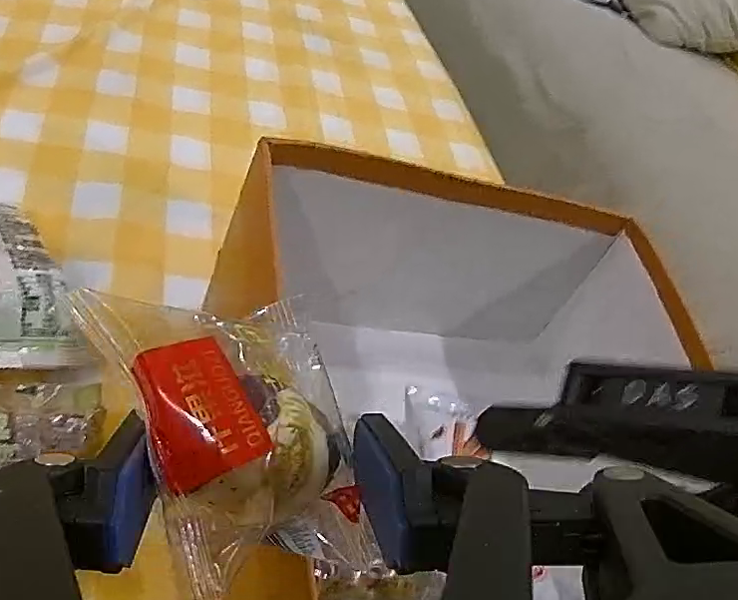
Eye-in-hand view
The depth at pixel (438, 447) is thirty-eight centimetres.
Measured from the camera, pixel (51, 48) sits behind pixel (498, 229) by eleven centimetres.
For pixel (201, 277) versus pixel (362, 174), closer to the camera is pixel (362, 174).
